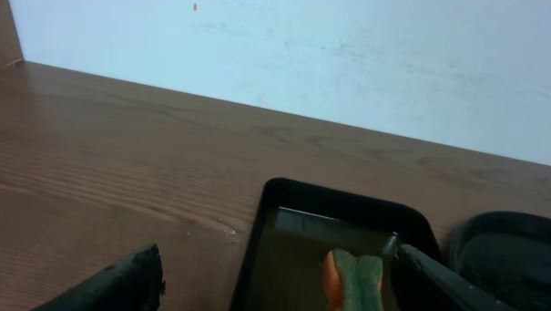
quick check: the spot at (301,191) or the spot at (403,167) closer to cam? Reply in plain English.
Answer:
The spot at (301,191), by the look of it.
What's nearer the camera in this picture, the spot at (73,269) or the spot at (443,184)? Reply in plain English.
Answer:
Should be the spot at (73,269).
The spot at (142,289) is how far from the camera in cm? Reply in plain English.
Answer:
The spot at (142,289) sits about 8.6 centimeters away.
